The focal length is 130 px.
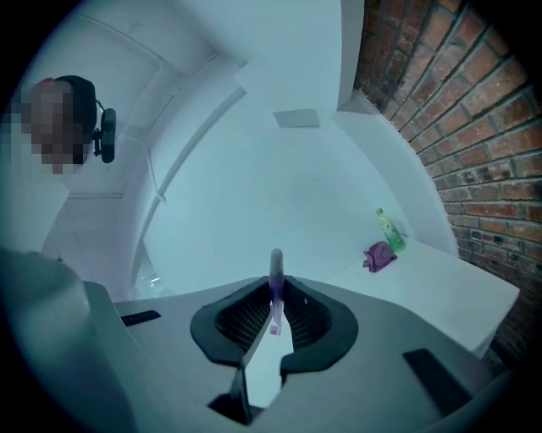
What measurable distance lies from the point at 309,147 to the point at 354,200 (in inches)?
14.13

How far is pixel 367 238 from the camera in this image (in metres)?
0.552

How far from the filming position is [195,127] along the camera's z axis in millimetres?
810

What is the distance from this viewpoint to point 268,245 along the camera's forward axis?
72.4cm

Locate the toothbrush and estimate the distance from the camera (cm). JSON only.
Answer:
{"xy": [277, 284], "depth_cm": 9.4}

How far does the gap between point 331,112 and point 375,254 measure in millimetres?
667

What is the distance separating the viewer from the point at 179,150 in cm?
88.4

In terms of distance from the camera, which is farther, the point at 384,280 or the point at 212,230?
the point at 212,230

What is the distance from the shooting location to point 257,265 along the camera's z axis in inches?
29.61

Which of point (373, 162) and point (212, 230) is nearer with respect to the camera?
point (373, 162)

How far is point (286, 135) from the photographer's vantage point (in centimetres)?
65.8

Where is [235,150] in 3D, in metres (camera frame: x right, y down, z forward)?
(-0.255, -0.428, 0.767)

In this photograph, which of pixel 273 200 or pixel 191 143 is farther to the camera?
pixel 191 143

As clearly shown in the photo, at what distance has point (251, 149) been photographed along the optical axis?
732mm

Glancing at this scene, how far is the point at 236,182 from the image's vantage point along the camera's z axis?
77.2 cm

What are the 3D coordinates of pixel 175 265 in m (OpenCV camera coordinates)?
(-1.013, 0.524, 1.062)

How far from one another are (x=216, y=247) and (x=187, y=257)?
0.408m

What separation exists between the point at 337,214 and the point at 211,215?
0.805 meters
